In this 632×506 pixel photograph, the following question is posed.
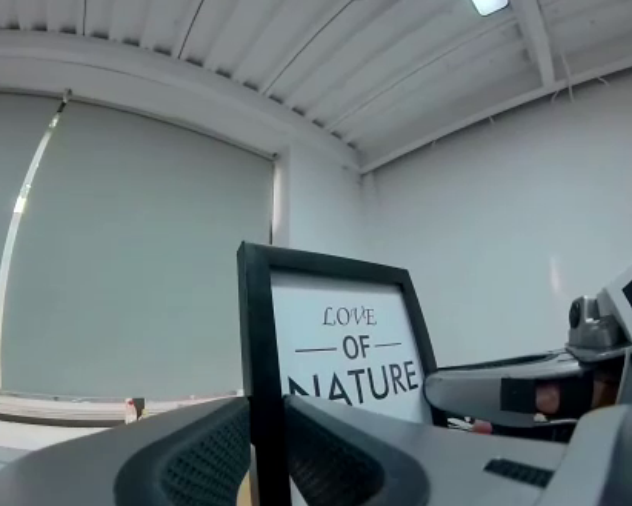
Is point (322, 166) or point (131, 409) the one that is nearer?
point (131, 409)

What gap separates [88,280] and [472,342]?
10.597 ft

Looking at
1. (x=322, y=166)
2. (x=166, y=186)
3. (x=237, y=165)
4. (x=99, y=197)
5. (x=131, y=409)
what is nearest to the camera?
(x=131, y=409)

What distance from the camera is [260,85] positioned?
1.972 m

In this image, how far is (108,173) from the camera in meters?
1.277

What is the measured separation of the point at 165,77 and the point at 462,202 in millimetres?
2954

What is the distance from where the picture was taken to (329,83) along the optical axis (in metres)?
2.060

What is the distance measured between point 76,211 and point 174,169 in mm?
833

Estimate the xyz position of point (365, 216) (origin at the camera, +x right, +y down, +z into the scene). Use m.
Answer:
(0.623, -0.468, 2.992)

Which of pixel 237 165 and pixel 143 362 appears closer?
pixel 143 362

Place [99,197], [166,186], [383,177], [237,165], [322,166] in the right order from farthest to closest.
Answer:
[383,177] > [322,166] > [237,165] > [166,186] > [99,197]

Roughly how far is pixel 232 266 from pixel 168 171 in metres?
0.963

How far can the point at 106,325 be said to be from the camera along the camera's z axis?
3.562 feet

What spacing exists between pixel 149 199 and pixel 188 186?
340mm

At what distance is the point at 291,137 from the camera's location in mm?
2345

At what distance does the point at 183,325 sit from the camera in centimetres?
145.6

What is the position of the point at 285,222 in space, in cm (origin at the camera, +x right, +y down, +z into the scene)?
(-27.3, -28.3, 210.5)

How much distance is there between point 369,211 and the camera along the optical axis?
3.005 m

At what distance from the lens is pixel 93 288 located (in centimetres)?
107.6

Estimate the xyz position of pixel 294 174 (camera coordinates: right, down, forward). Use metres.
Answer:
(-0.196, -0.775, 2.264)

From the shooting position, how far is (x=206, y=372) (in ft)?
4.861

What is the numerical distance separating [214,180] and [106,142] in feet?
3.120

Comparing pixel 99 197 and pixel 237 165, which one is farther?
pixel 237 165
